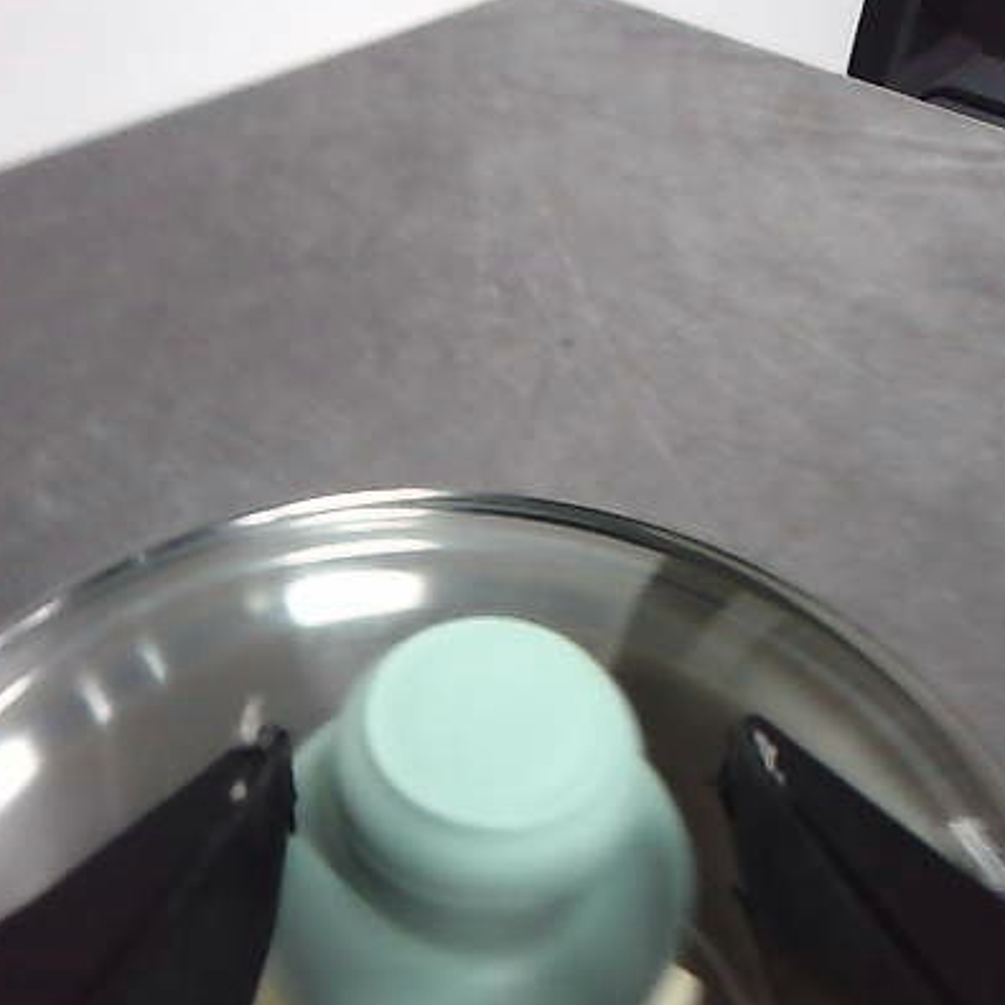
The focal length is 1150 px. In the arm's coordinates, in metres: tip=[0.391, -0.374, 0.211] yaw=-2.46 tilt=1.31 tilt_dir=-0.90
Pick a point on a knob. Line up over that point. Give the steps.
Knob: pixel (487, 762)
Spot straight below the gripper: (521, 759)
Offset right in the image ≈ -0.004 m
Offset up in the image ≈ -0.008 m
Image right, in the arm's axes = (cos(yaw), sin(yaw)) = (cos(-2.46), sin(-2.46)) = (-0.777, -0.630)
Image up, in the arm's axes = (-sin(yaw), cos(yaw)) = (0.630, -0.777)
Move = offset right * image right + offset up * image up = -0.004 * (-0.777, -0.630) + (-0.008) * (0.630, -0.777) = (-0.002, 0.009) m
New position = tip + move = (0.391, -0.374) + (-0.002, 0.009) = (0.389, -0.365) m
Length of the move = sqrt((-0.002)^2 + 0.009^2) = 0.009 m
Lined up to begin with (within 0.02 m)? 0.009 < 0.02, so yes
